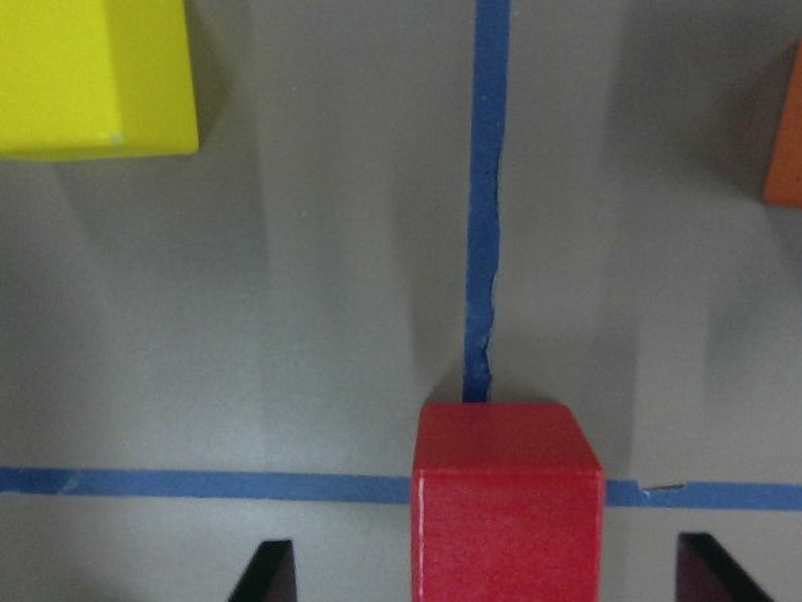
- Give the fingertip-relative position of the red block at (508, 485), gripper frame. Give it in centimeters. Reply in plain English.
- Looks like 0.7 centimetres to the right, 1.8 centimetres up and 0.2 centimetres back.
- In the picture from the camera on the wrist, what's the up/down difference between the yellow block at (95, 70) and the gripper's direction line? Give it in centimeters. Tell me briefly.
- 11.5 centimetres up.
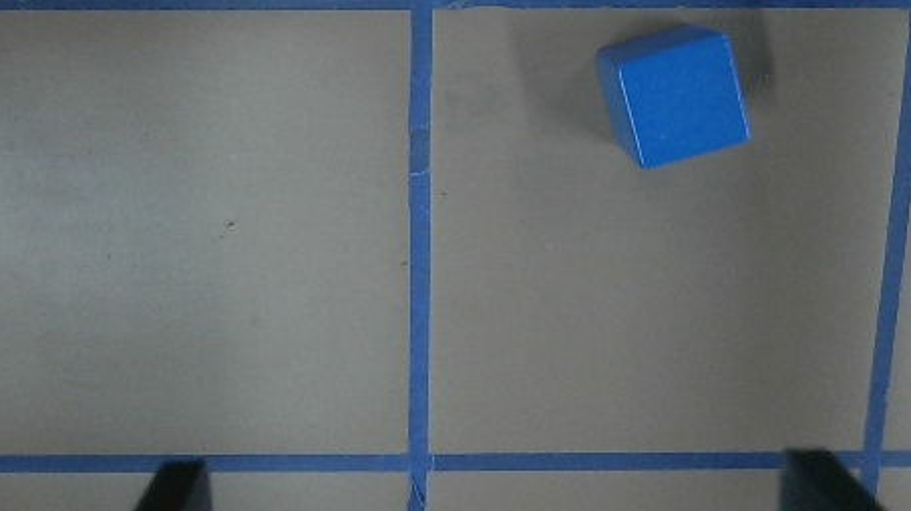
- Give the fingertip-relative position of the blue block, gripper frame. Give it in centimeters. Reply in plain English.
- Looks like 9.5 centimetres to the right, 5.0 centimetres up and 24.5 centimetres forward.
